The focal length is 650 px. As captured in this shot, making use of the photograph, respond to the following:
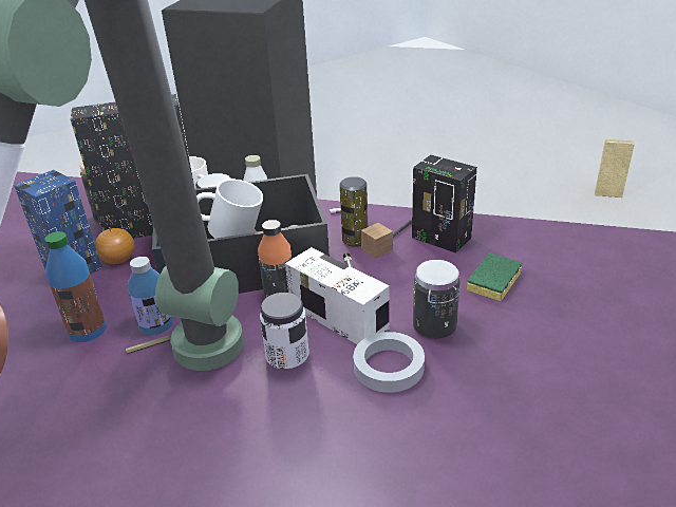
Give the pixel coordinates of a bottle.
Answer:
(274, 259)

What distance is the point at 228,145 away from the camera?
8.295 feet

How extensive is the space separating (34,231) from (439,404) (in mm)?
794

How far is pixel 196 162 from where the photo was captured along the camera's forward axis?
4.886 ft

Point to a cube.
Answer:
[377,240]

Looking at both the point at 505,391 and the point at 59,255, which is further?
the point at 59,255

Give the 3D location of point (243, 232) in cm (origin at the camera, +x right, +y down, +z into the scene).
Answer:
(-17.0, -3.7, 117.7)

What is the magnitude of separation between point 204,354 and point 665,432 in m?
0.678

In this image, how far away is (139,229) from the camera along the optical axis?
1.353m

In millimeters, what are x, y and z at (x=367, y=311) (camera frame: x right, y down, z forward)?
(46, 90, 1009)

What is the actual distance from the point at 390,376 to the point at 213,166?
181.7cm

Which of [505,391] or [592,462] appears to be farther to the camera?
[505,391]

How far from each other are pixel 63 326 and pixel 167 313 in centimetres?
25.5

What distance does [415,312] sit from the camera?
105.0 cm

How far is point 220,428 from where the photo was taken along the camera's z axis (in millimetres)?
926

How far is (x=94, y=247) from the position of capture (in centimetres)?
124.5

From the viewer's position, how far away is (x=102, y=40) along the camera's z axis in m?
0.735

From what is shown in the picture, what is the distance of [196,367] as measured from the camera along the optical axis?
1.016 m

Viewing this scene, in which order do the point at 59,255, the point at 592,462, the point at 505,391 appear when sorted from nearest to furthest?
the point at 592,462, the point at 505,391, the point at 59,255
